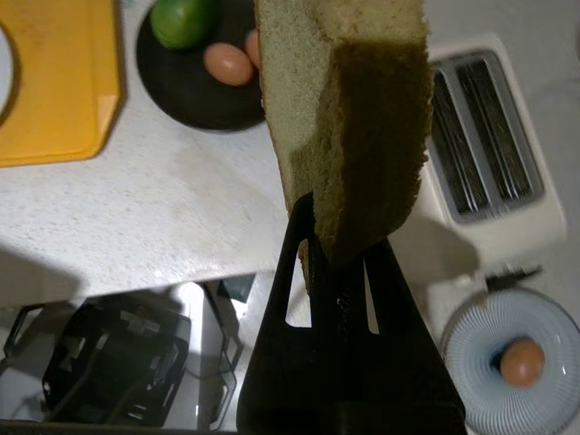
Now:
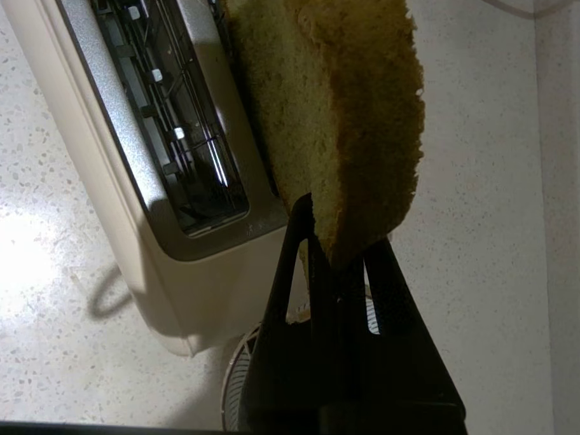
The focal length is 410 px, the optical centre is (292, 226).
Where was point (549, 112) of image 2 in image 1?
out of view
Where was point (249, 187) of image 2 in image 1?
[493, 181]
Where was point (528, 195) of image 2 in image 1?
out of view
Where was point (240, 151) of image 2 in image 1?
[488, 163]
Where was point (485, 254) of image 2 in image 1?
out of view
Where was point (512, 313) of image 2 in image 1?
out of view
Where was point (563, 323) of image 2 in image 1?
out of view
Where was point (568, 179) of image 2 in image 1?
out of view
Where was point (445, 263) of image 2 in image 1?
out of view
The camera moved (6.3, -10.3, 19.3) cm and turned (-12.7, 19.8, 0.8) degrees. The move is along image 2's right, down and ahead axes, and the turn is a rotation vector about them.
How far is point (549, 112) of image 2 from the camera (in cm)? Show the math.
Same point in image 1: out of view, so can't triangulate
Depth by eye ≈ 45.4 cm
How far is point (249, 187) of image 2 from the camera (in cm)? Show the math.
Same point in image 1: (493, 181)
Lens distortion: small
Without the rotation = (493, 181) rotated by (12.7, -19.8, -0.8) degrees = (341, 92)
Shift in y = 92 - 187 = -95 px
Pixels from centre = 92 - 226 = -134 px
Depth = (focal length × move down - pixels from centre × move ahead) / shift = (410 × (-10.3) - (-134) × 19.3) / (-95) = (-4223 - (-2586.2)) / (-95) = -1636.8 / (-95) = 17.2 cm
